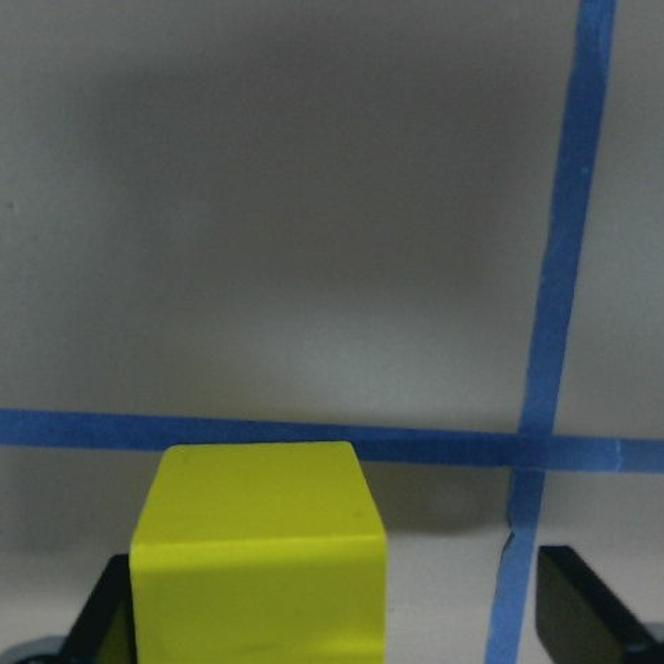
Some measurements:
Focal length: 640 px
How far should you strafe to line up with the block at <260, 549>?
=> left by 0.017 metres
